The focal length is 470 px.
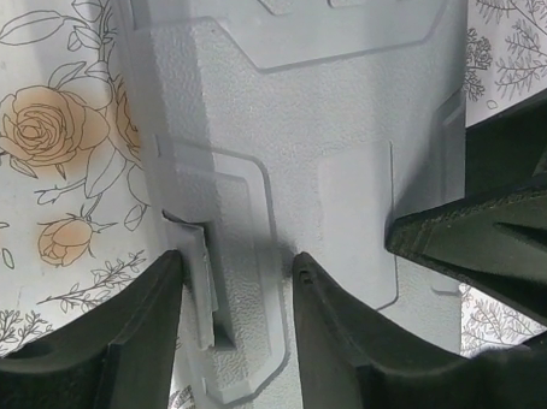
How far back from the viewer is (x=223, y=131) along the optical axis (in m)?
0.126

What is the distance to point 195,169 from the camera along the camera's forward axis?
12.5 centimetres

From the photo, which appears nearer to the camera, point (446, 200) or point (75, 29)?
point (75, 29)

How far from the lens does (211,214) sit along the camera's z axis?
13.0 centimetres

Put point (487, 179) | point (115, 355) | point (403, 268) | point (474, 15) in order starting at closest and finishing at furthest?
point (115, 355) < point (403, 268) < point (487, 179) < point (474, 15)

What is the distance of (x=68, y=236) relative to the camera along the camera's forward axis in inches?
6.26

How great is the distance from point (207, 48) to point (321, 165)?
0.166 ft

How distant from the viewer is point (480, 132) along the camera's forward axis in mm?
201

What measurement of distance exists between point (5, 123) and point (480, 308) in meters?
0.281

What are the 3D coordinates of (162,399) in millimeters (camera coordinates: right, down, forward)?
(-26, 45, 106)

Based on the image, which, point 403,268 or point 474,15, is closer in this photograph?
point 403,268

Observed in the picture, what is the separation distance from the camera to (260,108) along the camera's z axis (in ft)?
0.428

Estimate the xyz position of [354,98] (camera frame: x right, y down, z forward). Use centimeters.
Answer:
(2.5, -3.3, 14.7)

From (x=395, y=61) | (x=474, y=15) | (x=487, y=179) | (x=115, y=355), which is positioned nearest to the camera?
(x=115, y=355)

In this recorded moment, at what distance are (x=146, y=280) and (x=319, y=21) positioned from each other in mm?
86

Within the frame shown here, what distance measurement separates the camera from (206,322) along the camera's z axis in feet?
0.461

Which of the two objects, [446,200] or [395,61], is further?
[446,200]

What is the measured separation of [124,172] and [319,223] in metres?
0.071

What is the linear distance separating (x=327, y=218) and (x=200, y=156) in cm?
4.9

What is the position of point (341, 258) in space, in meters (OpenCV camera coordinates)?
(0.023, 0.018, 0.161)

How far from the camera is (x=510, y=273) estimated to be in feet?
0.523

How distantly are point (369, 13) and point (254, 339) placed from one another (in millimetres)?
106

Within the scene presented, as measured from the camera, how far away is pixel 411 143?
163mm
